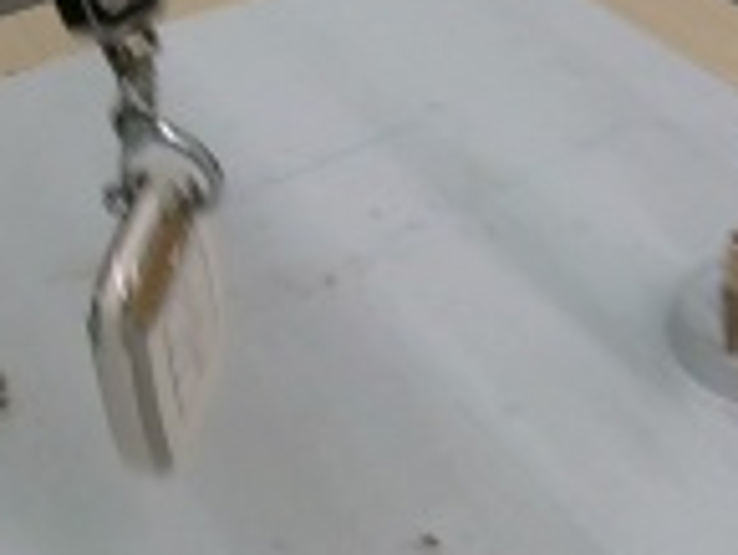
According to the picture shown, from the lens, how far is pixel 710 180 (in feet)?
1.455

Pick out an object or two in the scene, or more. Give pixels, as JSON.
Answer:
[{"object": "hanging tag", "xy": [150, 333]}]

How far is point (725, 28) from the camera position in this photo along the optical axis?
0.558m

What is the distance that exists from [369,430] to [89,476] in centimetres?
8.9

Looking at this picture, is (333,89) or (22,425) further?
(333,89)

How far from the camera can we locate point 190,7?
0.573 meters

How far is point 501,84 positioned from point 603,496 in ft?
0.718

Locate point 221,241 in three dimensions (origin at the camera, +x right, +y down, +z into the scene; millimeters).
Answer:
(-56, -13, 416)

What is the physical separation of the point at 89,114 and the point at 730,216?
266 mm

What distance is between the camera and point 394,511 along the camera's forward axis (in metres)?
0.329

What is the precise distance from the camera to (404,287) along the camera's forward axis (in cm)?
40.0

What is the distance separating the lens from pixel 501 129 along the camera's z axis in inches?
18.42

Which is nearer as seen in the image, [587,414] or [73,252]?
[587,414]

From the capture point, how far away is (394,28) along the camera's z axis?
0.529 metres

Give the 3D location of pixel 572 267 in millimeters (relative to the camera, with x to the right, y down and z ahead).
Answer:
(73, -4, 408)

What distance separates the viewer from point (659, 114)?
476 mm

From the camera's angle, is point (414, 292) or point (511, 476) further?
point (414, 292)

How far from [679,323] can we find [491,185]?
0.326 ft
